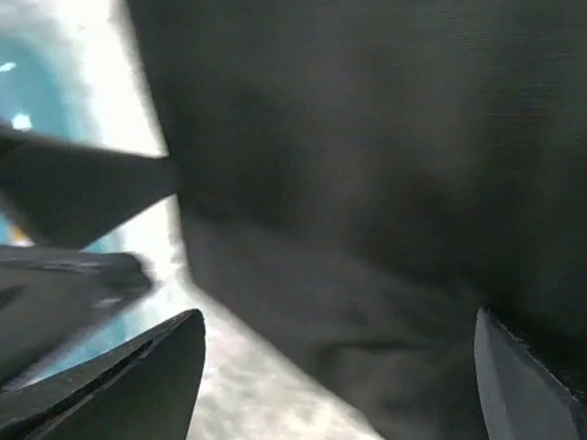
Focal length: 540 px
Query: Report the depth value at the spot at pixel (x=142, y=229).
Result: About 42.4 cm.
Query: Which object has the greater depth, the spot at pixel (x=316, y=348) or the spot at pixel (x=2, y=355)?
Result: The spot at pixel (x=316, y=348).
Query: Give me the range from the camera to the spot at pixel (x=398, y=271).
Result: About 17.3 cm.
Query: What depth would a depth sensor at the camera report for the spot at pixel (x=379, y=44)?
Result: About 15.1 cm.
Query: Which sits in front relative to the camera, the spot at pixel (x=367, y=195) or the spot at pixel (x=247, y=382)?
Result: The spot at pixel (x=367, y=195).
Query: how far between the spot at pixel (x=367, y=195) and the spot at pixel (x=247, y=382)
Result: About 22.5 cm.
